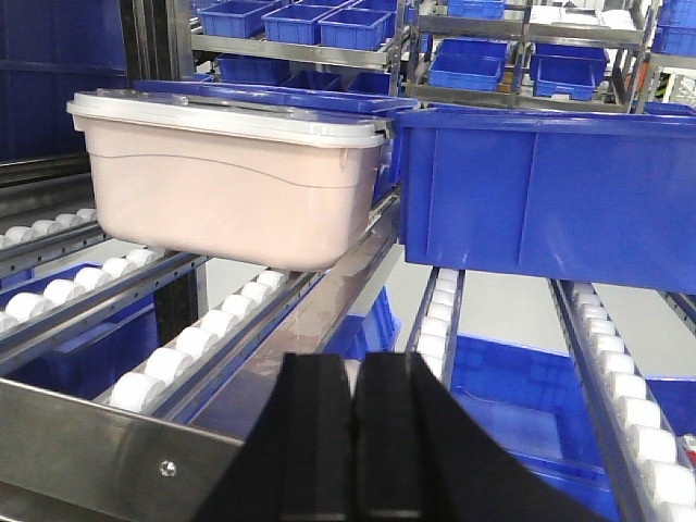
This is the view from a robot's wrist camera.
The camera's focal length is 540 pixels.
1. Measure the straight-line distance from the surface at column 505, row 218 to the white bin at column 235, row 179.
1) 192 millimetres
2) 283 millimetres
2
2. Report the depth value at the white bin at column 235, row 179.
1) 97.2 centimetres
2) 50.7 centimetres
2
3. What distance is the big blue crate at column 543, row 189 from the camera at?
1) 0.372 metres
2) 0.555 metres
2
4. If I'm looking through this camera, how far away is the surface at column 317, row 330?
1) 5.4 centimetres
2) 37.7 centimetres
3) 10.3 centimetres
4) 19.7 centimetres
2
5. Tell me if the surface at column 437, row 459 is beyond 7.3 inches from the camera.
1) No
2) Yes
1
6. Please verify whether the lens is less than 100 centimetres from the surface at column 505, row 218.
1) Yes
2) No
1
